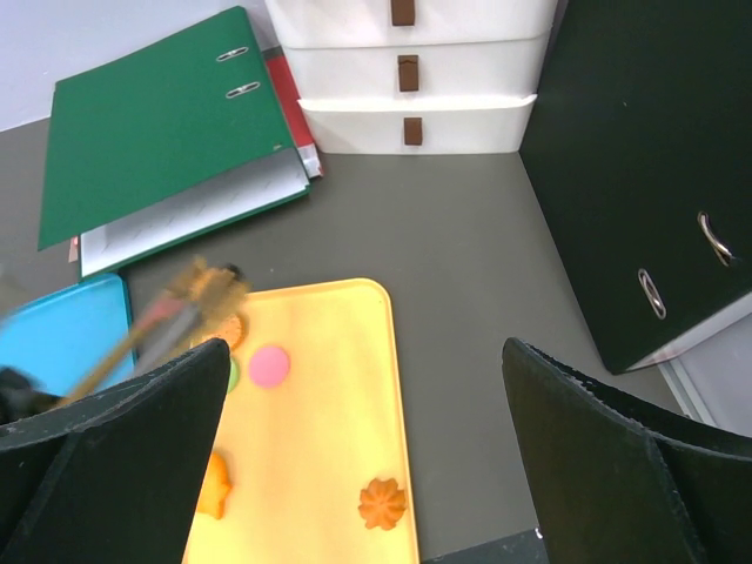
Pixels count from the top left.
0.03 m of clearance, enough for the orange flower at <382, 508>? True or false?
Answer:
False.
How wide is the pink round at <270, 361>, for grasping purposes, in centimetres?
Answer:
4.4 cm.
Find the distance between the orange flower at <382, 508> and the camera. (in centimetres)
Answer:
40.8 cm.
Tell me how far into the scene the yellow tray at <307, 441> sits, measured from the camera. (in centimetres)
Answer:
45.0 cm.
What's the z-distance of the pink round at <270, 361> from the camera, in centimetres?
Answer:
48.5 cm.
